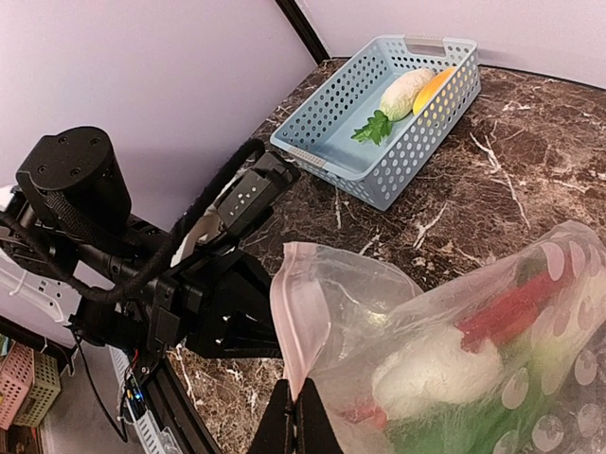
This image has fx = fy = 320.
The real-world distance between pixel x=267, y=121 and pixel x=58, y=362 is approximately 805mm.
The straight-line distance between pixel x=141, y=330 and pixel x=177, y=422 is 192mm.
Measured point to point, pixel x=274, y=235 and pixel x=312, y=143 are 170mm apart.
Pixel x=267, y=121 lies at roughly 705mm from the camera.
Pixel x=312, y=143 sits 528mm from the camera.
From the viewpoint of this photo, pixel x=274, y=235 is 488mm away.
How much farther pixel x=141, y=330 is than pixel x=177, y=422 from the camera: 130mm.
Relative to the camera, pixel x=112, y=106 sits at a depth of 545mm.
